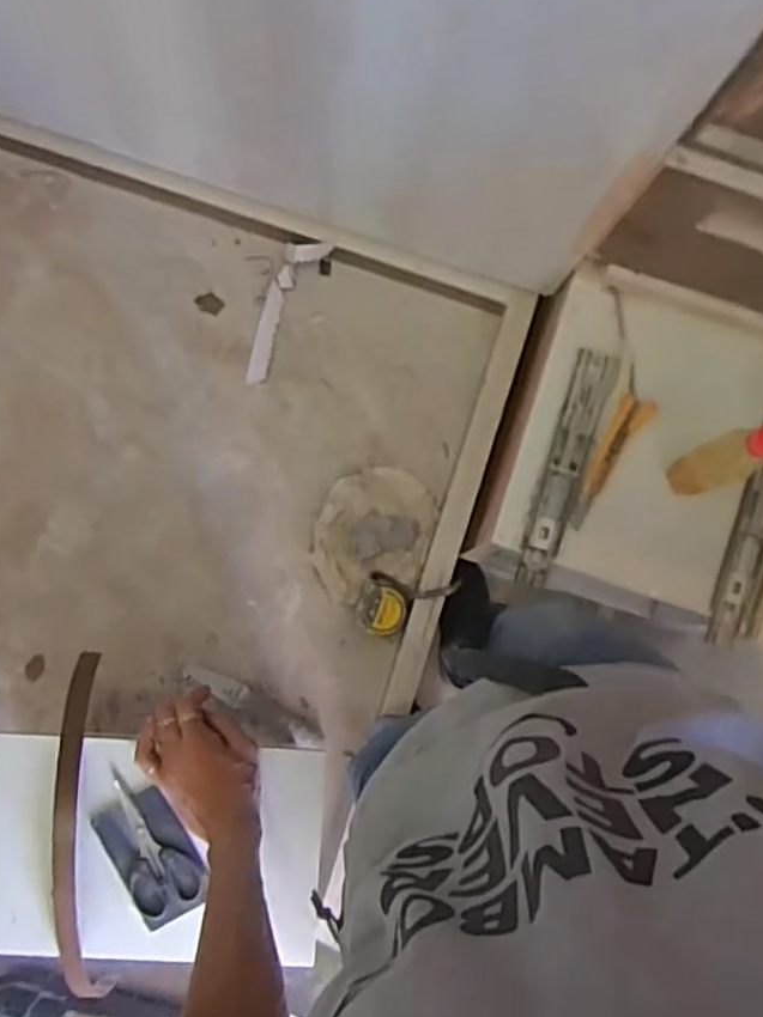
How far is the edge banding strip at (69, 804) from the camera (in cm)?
78.1
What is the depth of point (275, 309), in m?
1.052
